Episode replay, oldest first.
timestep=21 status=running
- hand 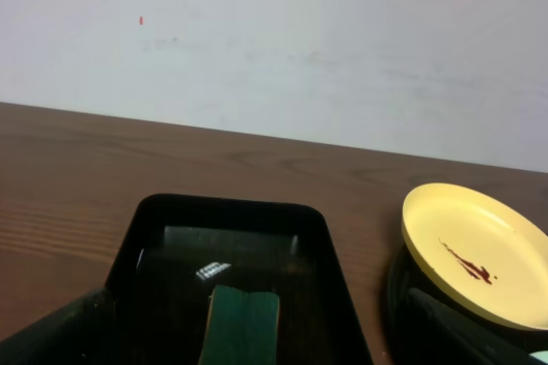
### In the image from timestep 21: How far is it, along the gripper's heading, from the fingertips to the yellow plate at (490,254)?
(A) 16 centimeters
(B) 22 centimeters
(B)

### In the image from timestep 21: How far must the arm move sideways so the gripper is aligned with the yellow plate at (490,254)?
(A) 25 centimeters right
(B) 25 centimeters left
(A)

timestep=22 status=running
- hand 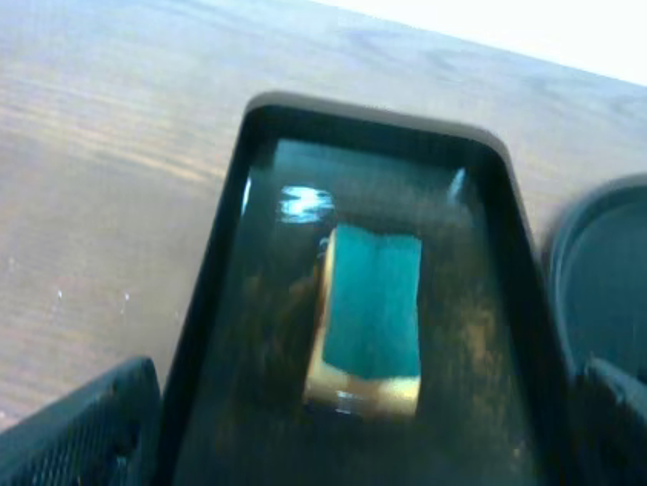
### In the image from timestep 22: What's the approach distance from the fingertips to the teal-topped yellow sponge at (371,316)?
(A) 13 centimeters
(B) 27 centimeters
(A)

